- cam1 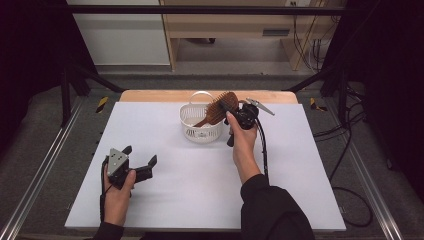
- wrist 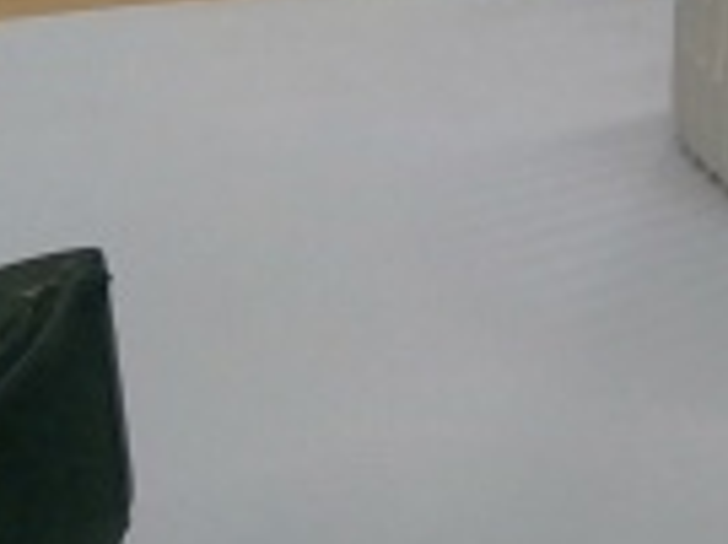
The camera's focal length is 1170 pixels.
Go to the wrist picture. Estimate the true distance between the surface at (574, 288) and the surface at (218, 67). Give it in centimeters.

15 centimeters.

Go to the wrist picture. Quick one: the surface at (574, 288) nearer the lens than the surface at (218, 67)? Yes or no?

Yes.

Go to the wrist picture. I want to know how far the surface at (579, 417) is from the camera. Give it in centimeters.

23 centimeters.

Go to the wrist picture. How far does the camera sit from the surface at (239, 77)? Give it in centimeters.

35 centimeters.

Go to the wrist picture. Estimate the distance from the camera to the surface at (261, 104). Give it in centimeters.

34 centimeters.

